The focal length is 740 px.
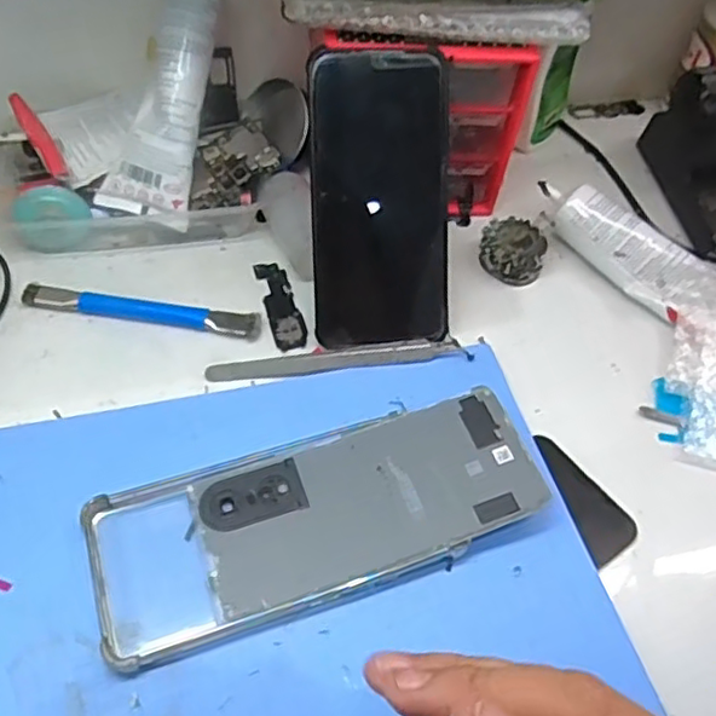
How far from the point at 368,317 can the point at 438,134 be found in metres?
0.110

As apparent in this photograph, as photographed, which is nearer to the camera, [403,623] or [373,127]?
[403,623]

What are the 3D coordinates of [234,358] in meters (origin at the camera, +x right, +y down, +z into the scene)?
(-0.071, 0.000, 0.422)

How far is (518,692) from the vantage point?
0.201 m

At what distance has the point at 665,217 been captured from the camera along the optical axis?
530 mm

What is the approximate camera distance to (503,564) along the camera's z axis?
351 mm

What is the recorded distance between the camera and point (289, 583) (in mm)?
335

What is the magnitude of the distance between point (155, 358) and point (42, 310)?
0.077m

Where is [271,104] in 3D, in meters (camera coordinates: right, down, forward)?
(-0.061, -0.178, 0.518)

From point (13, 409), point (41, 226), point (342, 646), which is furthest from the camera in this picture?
point (41, 226)

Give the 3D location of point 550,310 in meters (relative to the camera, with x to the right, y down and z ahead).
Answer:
(0.122, -0.030, 0.466)

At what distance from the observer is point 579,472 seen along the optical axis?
396 millimetres

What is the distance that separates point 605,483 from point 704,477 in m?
0.056

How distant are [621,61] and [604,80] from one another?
19 mm

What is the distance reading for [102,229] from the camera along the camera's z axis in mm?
467

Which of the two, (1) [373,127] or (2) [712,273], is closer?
(1) [373,127]

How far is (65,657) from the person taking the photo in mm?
315

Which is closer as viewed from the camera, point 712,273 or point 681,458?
point 681,458

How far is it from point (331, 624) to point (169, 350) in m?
0.183

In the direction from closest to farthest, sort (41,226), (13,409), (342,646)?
(342,646)
(13,409)
(41,226)

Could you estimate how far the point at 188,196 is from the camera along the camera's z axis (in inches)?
18.07

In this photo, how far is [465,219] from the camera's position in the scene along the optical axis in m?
0.511

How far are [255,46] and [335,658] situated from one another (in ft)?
1.267
